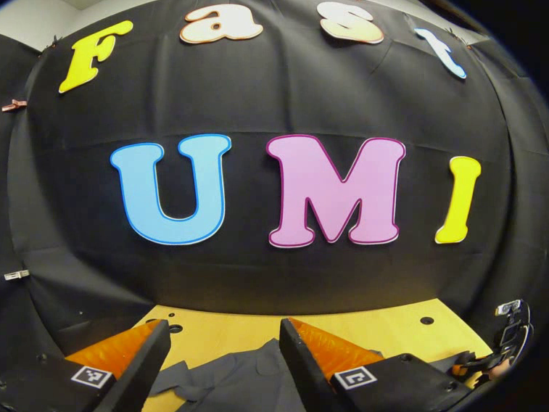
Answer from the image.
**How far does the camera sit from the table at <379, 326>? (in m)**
0.617 m.

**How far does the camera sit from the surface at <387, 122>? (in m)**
0.531 m.

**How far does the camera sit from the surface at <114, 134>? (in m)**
0.498 m.

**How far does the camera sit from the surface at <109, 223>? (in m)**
0.560 m.

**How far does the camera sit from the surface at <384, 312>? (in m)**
0.687 m.

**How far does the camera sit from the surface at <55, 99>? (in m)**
0.440 m.

